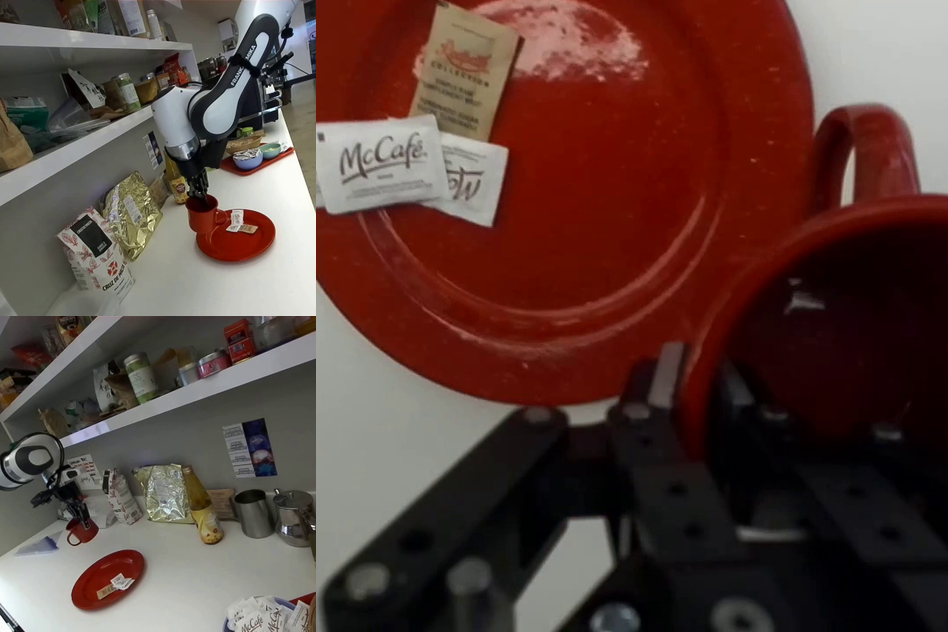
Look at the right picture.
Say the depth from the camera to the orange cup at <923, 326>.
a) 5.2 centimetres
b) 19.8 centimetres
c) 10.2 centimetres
b)
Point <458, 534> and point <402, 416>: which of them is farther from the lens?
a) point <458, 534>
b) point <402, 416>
b)
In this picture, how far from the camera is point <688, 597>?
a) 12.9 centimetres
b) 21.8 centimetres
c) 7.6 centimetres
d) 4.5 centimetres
c)
